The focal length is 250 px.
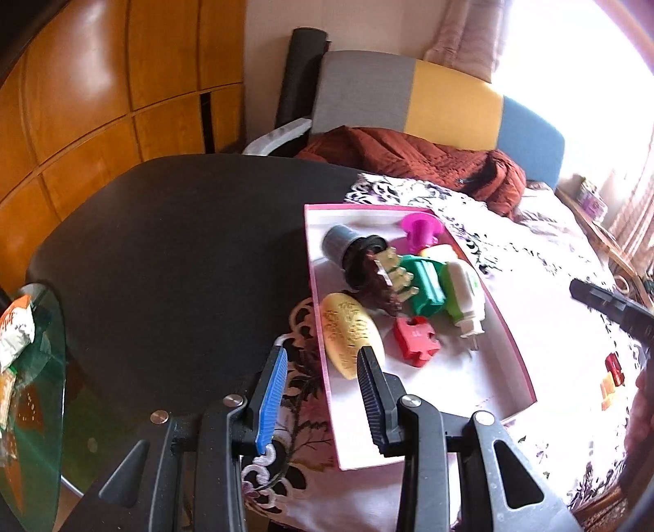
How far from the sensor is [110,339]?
20.1 centimetres

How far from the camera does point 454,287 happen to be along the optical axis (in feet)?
0.705

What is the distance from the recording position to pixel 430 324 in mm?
236

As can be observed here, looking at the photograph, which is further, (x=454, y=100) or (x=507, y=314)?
(x=454, y=100)

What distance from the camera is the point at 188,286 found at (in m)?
0.256

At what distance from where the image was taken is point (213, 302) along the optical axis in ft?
0.800

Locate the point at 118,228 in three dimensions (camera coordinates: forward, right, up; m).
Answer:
(0.329, -0.358, 0.102)

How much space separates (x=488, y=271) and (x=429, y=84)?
0.848 meters

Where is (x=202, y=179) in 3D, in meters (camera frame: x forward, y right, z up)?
(0.439, -0.242, 0.218)

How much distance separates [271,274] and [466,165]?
2.336 ft

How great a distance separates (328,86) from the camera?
0.777m

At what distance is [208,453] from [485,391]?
23.5 centimetres

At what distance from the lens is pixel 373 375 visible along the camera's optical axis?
0.306ft

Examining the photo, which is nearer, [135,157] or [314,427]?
[314,427]

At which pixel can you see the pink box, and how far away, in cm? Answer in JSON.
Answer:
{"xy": [513, 350], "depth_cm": 19.0}

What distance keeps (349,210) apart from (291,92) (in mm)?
946

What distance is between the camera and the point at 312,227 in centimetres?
32.7

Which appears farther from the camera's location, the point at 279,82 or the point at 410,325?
the point at 279,82
